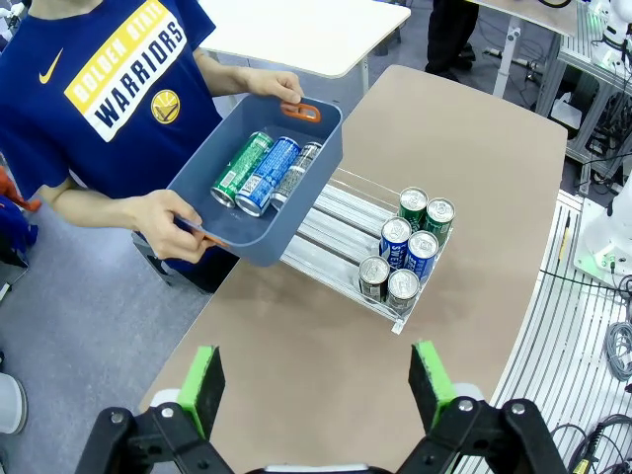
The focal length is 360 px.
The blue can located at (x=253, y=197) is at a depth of 22 inches.
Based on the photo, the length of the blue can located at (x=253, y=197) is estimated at 6 inches.
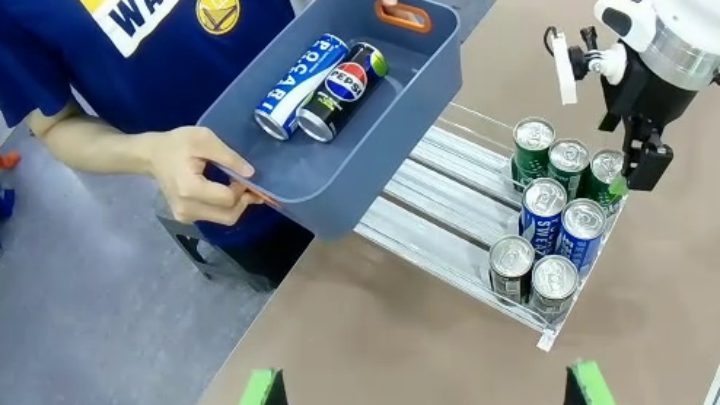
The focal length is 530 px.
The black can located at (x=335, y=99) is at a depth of 22 inches.
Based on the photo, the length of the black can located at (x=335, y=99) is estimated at 5 inches.
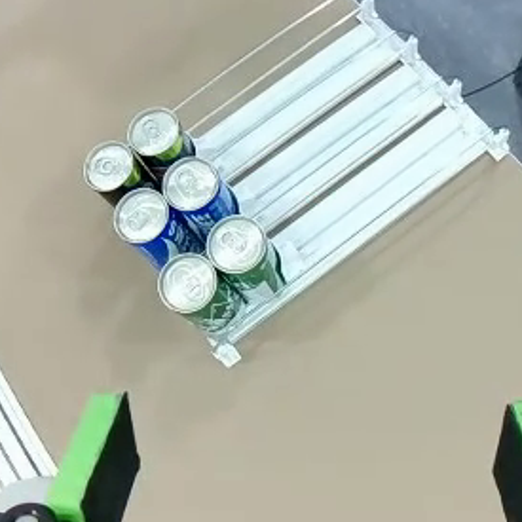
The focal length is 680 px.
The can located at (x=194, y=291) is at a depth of 22 inches.
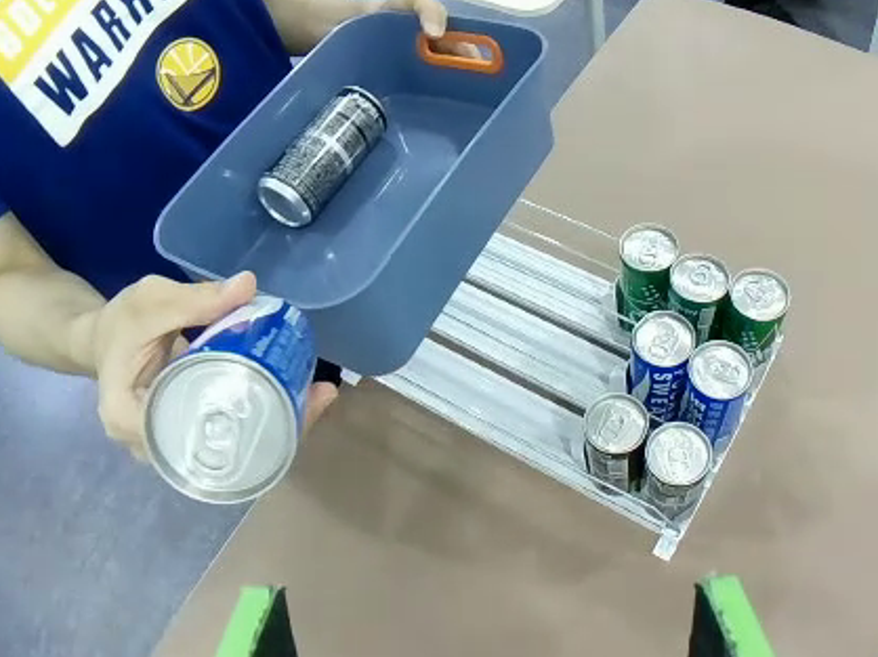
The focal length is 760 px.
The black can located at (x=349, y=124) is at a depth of 23 inches.
